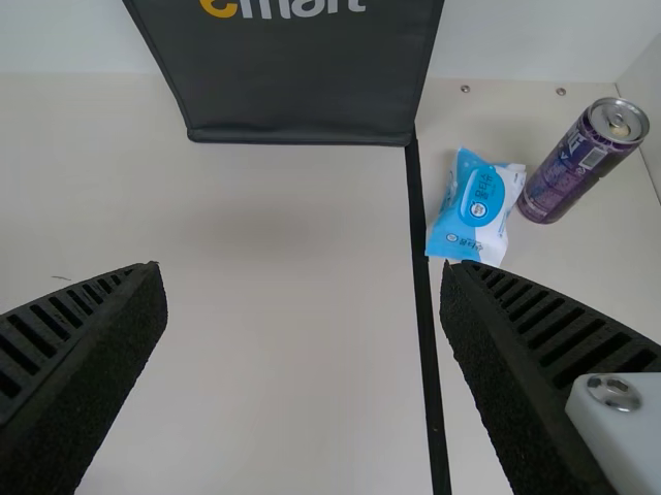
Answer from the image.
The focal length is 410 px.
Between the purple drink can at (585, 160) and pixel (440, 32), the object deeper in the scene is pixel (440, 32).
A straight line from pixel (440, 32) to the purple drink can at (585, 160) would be 26.8cm long.
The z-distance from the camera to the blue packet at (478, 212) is 43.6cm.
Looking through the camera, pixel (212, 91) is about 46.5cm away.
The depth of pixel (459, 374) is 41.4cm.
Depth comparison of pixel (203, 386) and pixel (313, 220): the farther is pixel (313, 220).
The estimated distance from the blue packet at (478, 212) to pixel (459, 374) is 17.2cm.
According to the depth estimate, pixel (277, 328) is 43.3cm from the camera.
